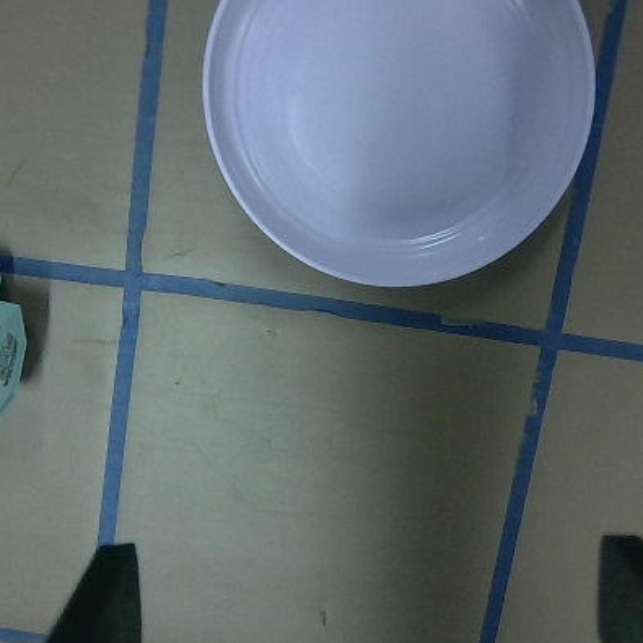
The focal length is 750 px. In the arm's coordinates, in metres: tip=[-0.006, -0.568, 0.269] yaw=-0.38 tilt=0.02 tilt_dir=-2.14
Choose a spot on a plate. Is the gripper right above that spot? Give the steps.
Plate: pixel (401, 56)
Going straight down, the gripper lands at: (332, 321)
Gap right in the picture: about 0.038 m
Gap up in the picture: about 0.145 m
Picture right, in the arm's axes = (cos(yaw), sin(yaw)) = (cos(-0.38), sin(-0.38)) = (0.929, -0.371)
Picture up, in the arm's axes = (-sin(yaw), cos(yaw)) = (0.371, 0.929)
Move = gap right * picture right + gap up * picture up = 0.038 * (0.929, -0.371) + 0.145 * (0.371, 0.929) = (0.089, 0.121) m
New position = tip + move = (-0.006, -0.568) + (0.089, 0.121) = (0.083, -0.447) m
Length of the move = sqrt(0.089^2 + 0.121^2) = 0.150 m
Lined up (within 0.02 m)? 0.150 >= 0.02, so no
